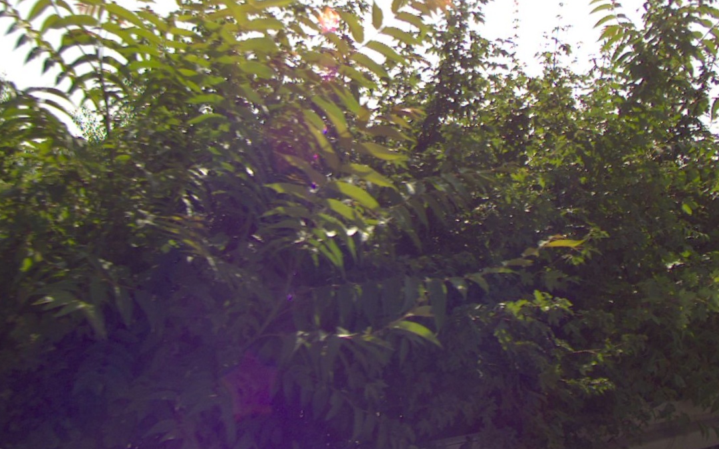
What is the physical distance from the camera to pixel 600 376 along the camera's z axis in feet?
8.44

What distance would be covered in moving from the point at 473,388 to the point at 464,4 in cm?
144

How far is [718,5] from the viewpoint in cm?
292

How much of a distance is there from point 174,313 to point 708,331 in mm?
2301

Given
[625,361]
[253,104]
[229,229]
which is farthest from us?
[625,361]

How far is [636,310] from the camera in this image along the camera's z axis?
245cm

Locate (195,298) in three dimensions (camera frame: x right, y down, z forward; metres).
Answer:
(-0.48, 0.21, 1.85)

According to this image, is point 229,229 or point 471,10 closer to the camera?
point 229,229

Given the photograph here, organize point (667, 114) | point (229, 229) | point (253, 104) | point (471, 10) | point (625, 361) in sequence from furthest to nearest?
1. point (667, 114)
2. point (471, 10)
3. point (625, 361)
4. point (229, 229)
5. point (253, 104)

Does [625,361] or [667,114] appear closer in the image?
[625,361]

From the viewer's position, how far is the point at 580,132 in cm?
301

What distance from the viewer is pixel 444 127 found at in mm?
2197

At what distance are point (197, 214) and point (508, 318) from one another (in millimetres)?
956

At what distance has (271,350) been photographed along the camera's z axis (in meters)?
2.22

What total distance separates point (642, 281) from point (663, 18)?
1.06 m

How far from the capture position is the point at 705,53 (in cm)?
310

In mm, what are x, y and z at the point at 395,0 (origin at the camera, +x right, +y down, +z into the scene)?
(125, -779, 2423)

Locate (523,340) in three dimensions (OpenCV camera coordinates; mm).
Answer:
(544, 375, 2249)

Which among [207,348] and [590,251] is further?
[590,251]

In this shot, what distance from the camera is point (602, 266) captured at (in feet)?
9.56

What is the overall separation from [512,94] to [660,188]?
0.70 meters

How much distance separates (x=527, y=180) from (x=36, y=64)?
1.73 metres

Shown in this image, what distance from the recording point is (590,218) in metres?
2.78
